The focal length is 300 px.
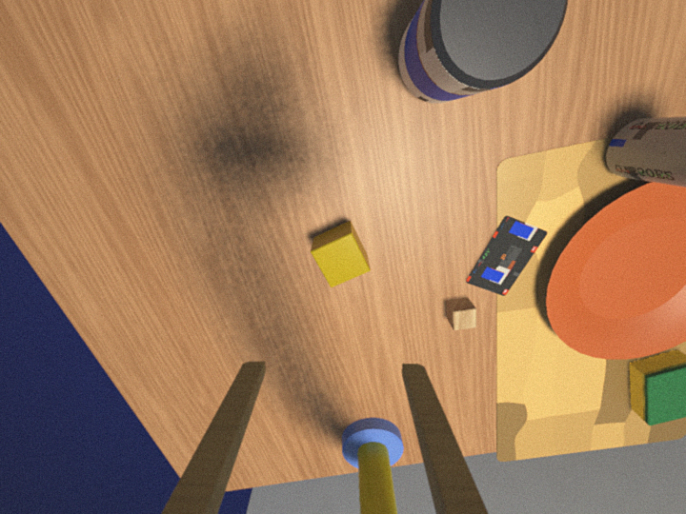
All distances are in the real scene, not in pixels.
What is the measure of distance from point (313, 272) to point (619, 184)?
1.084 feet

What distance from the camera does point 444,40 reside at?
0.538 feet

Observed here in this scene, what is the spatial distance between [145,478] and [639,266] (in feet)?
8.894

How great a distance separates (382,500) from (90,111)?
1.686 ft

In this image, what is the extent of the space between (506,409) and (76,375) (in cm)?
208.8

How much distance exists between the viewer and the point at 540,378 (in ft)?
1.323

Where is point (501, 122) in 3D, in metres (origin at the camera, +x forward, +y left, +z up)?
(0.281, -0.150, 0.127)

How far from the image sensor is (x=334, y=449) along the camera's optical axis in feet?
1.514

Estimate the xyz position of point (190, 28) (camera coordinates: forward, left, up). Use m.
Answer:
(0.252, 0.130, 0.194)

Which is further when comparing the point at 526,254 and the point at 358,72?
the point at 526,254

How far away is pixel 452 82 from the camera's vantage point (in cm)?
18.3

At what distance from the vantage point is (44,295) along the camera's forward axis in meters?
1.410

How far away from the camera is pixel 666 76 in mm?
266

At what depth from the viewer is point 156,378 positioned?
404 mm

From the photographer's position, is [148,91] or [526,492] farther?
[526,492]

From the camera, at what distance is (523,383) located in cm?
40.7

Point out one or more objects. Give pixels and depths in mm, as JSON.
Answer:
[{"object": "can", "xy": [475, 45], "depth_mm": 165}, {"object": "block", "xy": [340, 254], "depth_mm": 285}, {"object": "cube", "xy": [461, 313], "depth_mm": 333}, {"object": "card", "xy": [506, 255], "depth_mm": 332}, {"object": "sponge", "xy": [659, 387], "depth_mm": 372}, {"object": "plate", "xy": [624, 278], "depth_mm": 339}]
